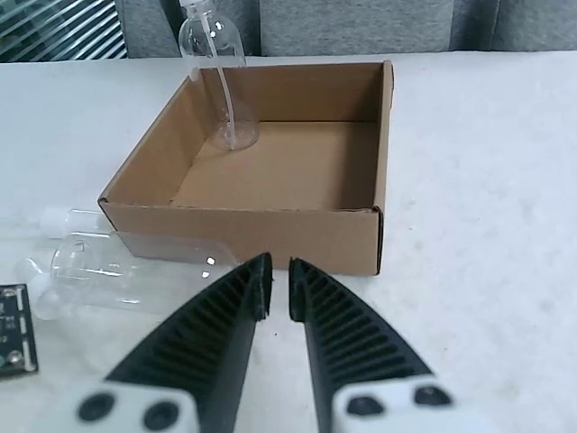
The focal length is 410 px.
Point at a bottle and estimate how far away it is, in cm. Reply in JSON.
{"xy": [209, 38], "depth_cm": 29.8}
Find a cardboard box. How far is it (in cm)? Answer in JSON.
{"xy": [301, 194], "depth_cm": 31.7}
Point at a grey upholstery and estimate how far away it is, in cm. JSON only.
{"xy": [277, 27], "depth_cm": 48.3}
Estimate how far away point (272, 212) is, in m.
0.219
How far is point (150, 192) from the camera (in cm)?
29.3
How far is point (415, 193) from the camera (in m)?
0.307
